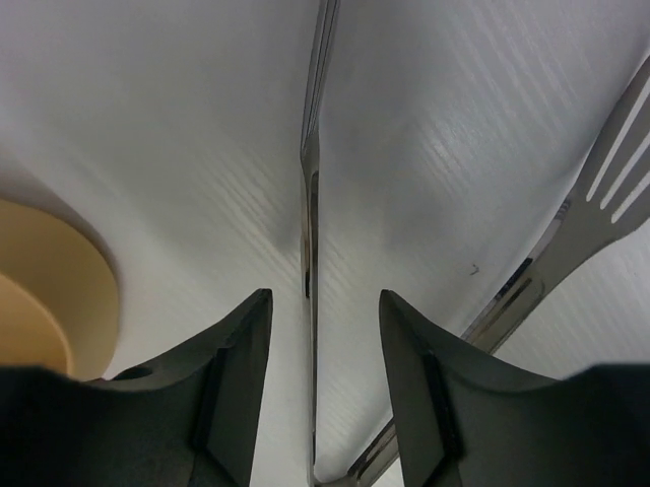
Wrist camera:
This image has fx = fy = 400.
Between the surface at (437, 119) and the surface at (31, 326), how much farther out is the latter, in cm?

5.3

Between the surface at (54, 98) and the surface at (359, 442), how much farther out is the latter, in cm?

8.5

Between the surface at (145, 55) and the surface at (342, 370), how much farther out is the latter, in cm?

6.6

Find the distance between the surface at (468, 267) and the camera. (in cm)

16.5

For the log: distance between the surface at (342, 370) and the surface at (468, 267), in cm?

8.0

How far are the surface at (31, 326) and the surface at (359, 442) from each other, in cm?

17.9

